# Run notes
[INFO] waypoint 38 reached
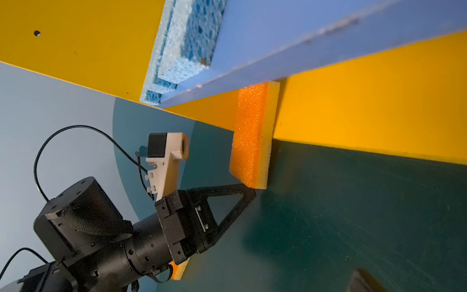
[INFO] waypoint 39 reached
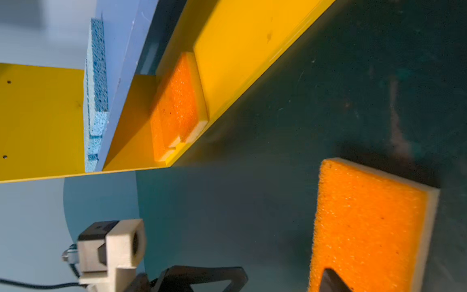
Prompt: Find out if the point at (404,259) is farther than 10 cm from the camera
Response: yes

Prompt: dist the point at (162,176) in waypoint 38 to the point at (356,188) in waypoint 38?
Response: approx. 20.9 cm

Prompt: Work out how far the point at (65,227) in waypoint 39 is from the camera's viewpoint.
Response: approx. 78.9 cm

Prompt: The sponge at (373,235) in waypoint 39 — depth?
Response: approx. 17.8 cm

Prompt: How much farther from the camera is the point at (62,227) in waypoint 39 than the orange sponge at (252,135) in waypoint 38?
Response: 47.0 cm

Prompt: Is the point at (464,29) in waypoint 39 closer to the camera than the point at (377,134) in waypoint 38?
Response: yes

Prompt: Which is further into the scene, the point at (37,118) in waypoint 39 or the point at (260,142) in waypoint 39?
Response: the point at (37,118) in waypoint 39

